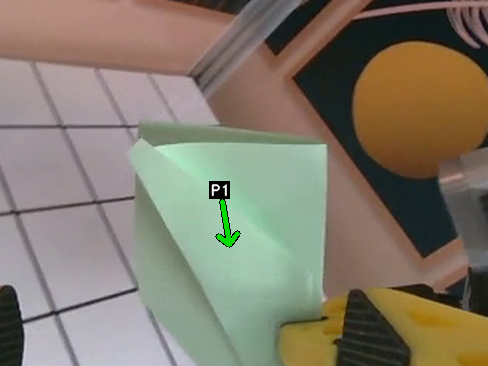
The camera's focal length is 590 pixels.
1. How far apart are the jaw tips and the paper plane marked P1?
My estimate: 17.2 cm.
